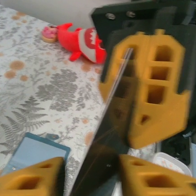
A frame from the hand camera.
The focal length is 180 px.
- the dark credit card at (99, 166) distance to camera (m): 0.08
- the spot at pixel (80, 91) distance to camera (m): 0.49
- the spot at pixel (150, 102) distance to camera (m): 0.11
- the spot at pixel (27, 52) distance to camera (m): 0.54
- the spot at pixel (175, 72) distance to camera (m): 0.09
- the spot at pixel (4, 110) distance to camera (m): 0.40
